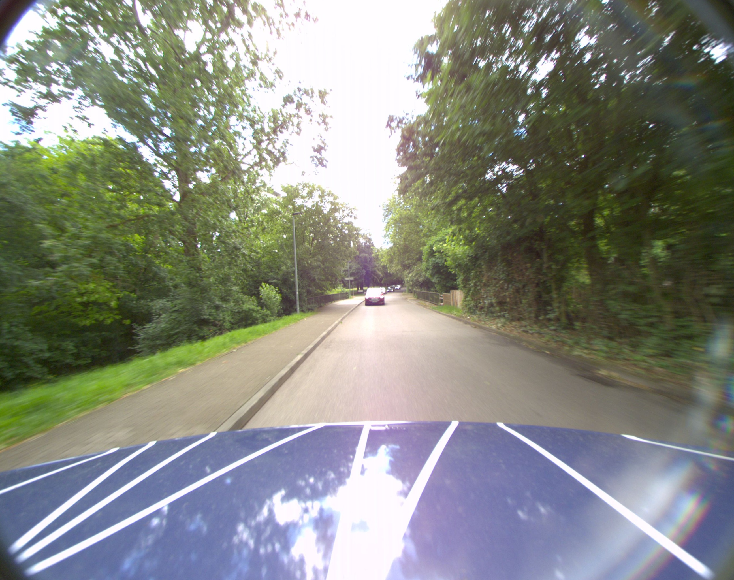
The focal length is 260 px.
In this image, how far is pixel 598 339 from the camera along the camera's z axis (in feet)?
18.7

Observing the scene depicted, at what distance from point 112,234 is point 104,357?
31.2 feet

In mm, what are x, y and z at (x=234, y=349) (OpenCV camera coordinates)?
(-3659, 1541, 7028)

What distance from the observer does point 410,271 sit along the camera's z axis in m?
35.1

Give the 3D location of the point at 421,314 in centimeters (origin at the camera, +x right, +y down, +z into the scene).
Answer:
(331, 134, 1607)

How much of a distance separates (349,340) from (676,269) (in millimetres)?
7494

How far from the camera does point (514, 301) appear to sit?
28.8 ft

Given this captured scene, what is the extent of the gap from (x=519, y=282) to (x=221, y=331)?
12.3 m

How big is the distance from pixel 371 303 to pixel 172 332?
16.2 metres

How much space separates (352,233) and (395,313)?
8.41 meters

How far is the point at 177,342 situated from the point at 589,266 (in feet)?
48.5

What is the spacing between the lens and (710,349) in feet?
12.4

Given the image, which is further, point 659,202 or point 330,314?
point 330,314

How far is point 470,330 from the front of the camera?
9923 millimetres

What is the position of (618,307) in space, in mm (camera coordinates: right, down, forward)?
(5156, 295, 5304)

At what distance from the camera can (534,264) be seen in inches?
299

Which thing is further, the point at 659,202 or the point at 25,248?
the point at 25,248

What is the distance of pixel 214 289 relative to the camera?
14.4 metres

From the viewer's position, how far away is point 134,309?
64.6 ft

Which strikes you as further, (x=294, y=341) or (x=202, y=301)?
(x=202, y=301)

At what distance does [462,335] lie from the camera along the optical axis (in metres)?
8.88

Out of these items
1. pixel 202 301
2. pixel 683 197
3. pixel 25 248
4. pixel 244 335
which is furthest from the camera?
pixel 25 248

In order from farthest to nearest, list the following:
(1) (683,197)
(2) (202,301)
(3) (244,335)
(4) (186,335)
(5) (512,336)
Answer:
(2) (202,301), (4) (186,335), (3) (244,335), (5) (512,336), (1) (683,197)
